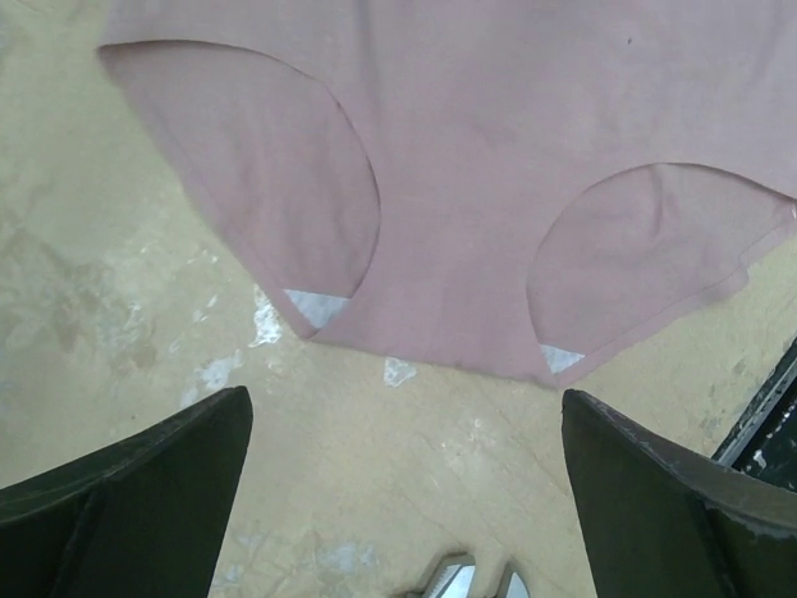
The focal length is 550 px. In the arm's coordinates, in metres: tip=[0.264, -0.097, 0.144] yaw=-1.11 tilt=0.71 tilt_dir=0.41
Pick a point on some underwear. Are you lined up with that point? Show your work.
Underwear: pixel (494, 178)
Where the gripper would land, going straight down: (404, 322)
Gap right in the picture ~ 0.045 m
Gap up in the picture ~ 0.073 m
Picture right, in the arm's axes = (cos(yaw), sin(yaw)) = (cos(-1.11), sin(-1.11)) = (0.445, -0.896)
Picture up, in the arm's axes = (-sin(yaw), cos(yaw)) = (0.896, 0.445)
Move = gap right * picture right + gap up * picture up = 0.045 * (0.445, -0.896) + 0.073 * (0.896, 0.445) = (0.085, -0.008) m
New position = tip + move = (0.264, -0.097) + (0.085, -0.008) = (0.349, -0.105) m
Distance to move = sqrt(0.085**2 + (-0.008)**2) = 0.085 m
Lined up (within 0.02 m)? 0.085 >= 0.02, so no
